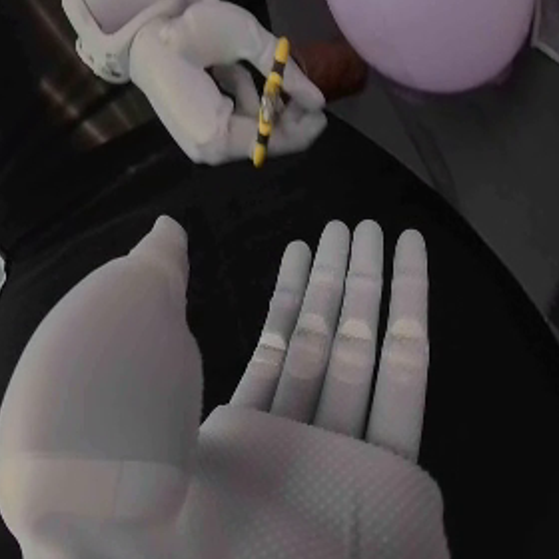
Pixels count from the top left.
From where this photo was taken, how far away is the surface at (20, 108)?
=> about 75.0 cm
whats closer to the camera the surface at (420, 78) or the surface at (38, 248)
=> the surface at (420, 78)
Please report how much more distance separates the camera from the surface at (168, 150) than from the surface at (66, 258).
=> about 21.5 cm
What's the distance to the surface at (98, 126) from the camera position?
=> about 99.8 cm
Estimate how far the surface at (120, 156) lies from the surface at (66, 258) in the physical scene.
=> about 49.4 cm
What depth would a depth sensor at the camera report for the surface at (120, 156)?
=> about 112.9 cm
